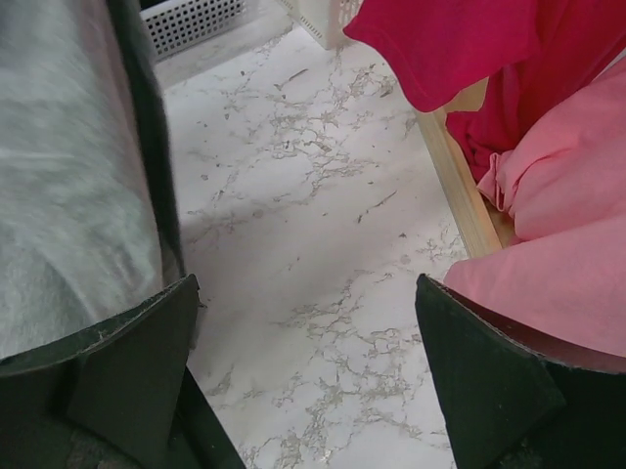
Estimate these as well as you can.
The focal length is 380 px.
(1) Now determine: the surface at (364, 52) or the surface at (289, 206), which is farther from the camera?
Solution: The surface at (364, 52) is further.
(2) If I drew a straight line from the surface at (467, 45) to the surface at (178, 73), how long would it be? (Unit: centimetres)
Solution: About 45.1 centimetres.
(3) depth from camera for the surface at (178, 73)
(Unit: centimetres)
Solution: That's 58.4 centimetres.
